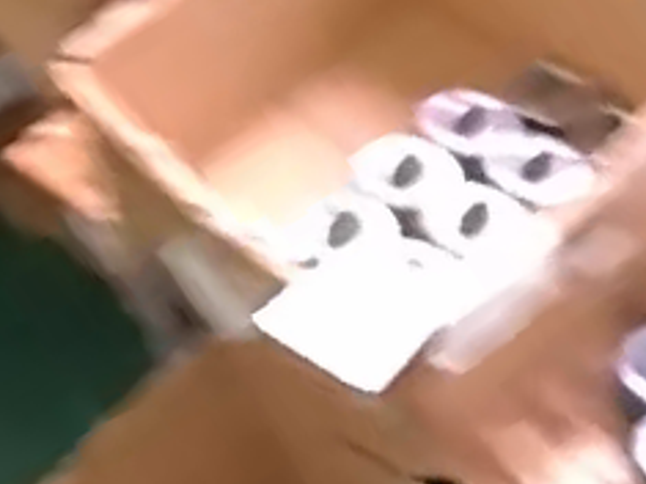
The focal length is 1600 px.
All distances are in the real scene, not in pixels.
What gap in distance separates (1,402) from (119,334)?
6.18 inches

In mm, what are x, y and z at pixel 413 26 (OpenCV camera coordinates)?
(66, -158, 1177)

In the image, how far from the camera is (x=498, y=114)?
3.676ft

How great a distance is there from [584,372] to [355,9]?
1.044 feet

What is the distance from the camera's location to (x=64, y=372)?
194.9cm

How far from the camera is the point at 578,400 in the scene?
1.013 meters

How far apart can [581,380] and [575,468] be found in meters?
0.059

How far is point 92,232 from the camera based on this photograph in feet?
3.711

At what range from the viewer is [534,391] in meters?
1.014

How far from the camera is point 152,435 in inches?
40.42

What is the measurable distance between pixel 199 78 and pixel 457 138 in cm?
18.9

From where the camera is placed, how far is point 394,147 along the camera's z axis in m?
1.118

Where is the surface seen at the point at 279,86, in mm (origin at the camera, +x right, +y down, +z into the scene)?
(-32, -113, 1183)

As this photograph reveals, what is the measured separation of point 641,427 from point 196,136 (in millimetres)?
403

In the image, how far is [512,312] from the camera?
91.2cm

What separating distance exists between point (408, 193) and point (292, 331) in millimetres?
256

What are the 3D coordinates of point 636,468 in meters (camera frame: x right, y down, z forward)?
(0.194, 0.141, 0.982)

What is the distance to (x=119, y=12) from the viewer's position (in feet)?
3.402
